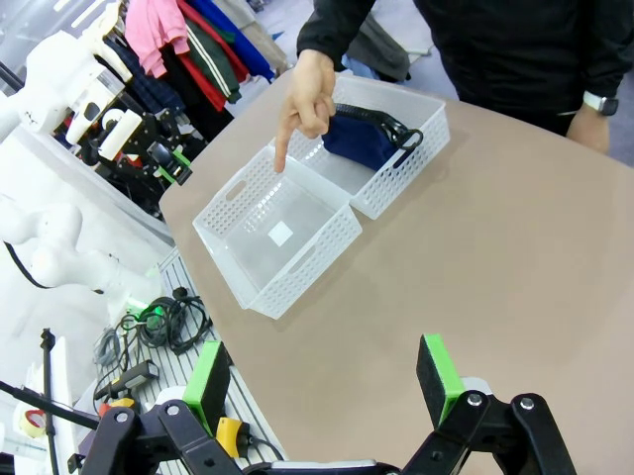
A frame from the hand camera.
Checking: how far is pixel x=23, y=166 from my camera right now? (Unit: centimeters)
It's roughly 132.7 cm from the lens.

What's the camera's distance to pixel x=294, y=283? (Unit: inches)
It's about 20.3 in away.

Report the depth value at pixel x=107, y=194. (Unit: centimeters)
Roughly 200.3 cm.

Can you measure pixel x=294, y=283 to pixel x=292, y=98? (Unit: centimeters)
26.2 cm or so.

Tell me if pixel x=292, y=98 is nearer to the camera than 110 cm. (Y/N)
Y

